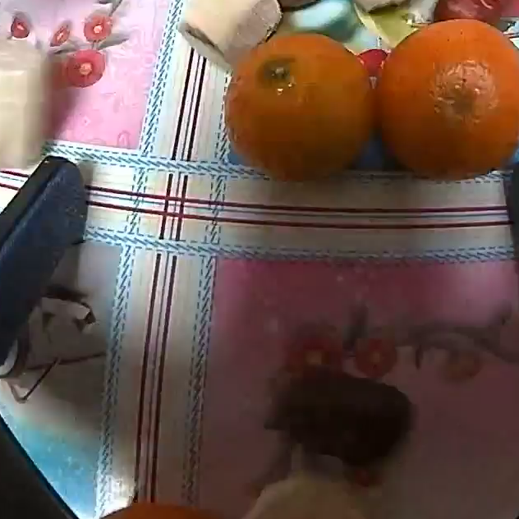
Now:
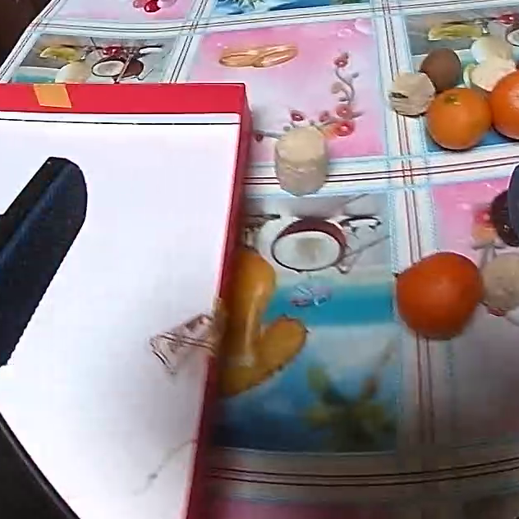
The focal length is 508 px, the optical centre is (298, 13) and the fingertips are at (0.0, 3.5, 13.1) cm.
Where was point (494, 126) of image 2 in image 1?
[380, 134]
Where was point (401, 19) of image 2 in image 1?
out of view
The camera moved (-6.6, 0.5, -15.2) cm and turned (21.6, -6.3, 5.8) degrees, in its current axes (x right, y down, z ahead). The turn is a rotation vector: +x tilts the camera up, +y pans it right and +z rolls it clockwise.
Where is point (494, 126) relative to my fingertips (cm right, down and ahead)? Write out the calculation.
Match in image 1: (380, 134)
Lens distortion: significant, but it mostly cancels in the depth
Corrected for the turn = (380, 134) rotated by (-21.6, 6.3, -5.8) degrees = (486, 361)
Parallax in y = 361 - 126 = 235 px
Pixels from centre = 361 - 13 = 348 px
Depth = (focal length * move down - pixels from centre * move ahead) / parallax = (508 * 0.5 - 348 * (-15.2)) / 235 = (254 - (-5289.6)) / 235 = 5543.6 / 235 = 23.6 cm
Right of the camera ~ 9.8 cm
Down from the camera ~ 5.6 cm
Offset = (right, down, depth) - fingertips = (9.8, 5.6, 23.6) - (0.0, 3.5, 13.1) = (9.8, 2.1, 10.5) cm
Would the fingertips close on that exact spot? no
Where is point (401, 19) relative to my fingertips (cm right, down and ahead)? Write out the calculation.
Match in image 1: out of view, so can't triangulate
Estimated depth ~ 34.9 cm
Right of the camera = (x - centre x) * depth / focal length = (401 - 298) * 34.9 / 508 = 7.1 cm
Down from the camera = (y - centre y) * depth / focal length = (19 - 13) * 34.9 / 508 = 0.4 cm
Offset = (right, down, depth) - fingertips = (7.1, 0.4, 34.9) - (0.0, 3.5, 13.1) = (7.1, -3.1, 21.8) cm
Would the fingertips close on that exact spot? no
